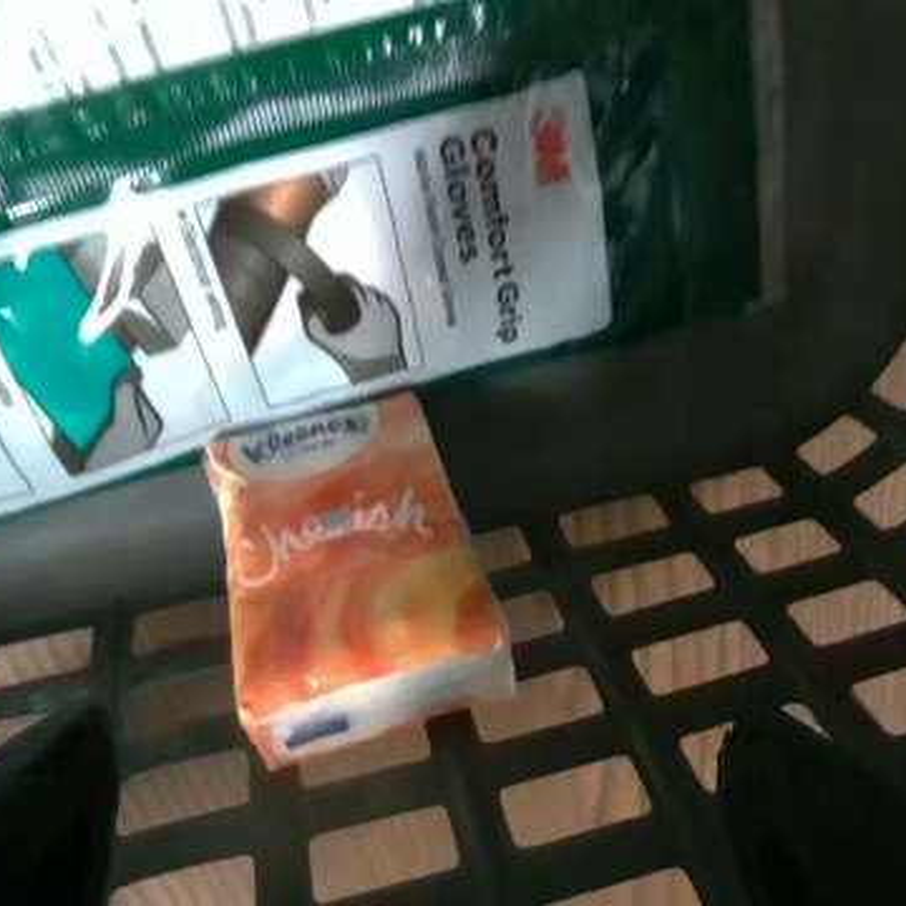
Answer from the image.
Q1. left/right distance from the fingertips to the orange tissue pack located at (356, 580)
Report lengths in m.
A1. Left by 0.010 metres.

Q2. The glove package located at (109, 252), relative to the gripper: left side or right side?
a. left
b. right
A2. a

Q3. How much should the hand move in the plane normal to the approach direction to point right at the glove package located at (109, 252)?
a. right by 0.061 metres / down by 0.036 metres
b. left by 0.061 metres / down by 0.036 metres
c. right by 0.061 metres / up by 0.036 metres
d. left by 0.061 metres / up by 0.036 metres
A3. d

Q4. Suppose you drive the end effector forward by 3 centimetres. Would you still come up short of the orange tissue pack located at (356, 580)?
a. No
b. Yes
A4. b

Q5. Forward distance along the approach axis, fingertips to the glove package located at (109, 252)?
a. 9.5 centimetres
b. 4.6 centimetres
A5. a

